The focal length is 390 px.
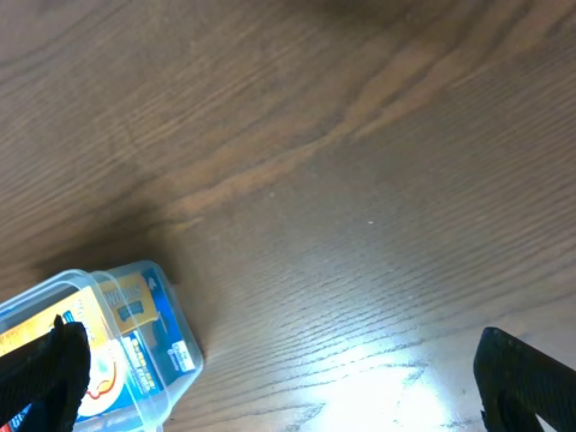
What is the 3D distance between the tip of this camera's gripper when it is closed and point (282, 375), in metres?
0.252

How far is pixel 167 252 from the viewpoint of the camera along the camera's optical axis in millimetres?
341

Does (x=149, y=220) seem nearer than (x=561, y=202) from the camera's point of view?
No

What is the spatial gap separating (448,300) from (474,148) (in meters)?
0.112

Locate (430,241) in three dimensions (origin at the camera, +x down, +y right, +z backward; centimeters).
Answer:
(1.9, 10.4, -28.7)

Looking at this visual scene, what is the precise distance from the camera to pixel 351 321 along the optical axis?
1.010 feet

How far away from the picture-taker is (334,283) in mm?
308

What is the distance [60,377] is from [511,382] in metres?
0.096

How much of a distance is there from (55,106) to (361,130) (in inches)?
10.98

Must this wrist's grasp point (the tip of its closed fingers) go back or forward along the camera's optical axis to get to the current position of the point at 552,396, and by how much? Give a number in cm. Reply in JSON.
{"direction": "back", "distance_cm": 2.1}

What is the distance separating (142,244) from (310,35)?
0.225 meters

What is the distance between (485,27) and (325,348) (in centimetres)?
26.3

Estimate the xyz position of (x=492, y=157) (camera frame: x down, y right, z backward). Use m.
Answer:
(-0.041, 0.142, -0.272)

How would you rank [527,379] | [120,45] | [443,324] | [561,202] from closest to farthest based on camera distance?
[527,379] → [561,202] → [443,324] → [120,45]

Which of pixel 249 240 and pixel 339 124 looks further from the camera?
pixel 249 240

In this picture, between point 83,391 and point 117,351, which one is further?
point 117,351

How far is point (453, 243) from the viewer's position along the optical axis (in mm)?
284

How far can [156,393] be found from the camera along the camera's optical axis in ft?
0.959

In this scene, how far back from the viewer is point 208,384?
0.345m

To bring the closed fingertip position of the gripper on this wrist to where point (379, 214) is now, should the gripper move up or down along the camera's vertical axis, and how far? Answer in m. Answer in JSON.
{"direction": "up", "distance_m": 0.036}

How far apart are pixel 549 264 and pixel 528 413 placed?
22.4 cm

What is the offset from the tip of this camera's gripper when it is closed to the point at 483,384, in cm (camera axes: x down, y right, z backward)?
(0.7, 5.0, -0.1)

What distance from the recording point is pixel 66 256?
0.367 metres

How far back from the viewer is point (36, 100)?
0.357 meters

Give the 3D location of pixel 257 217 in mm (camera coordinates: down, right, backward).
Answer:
(1, -25, -317)

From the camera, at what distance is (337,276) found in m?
0.307

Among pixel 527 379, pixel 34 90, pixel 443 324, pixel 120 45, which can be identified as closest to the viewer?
pixel 527 379
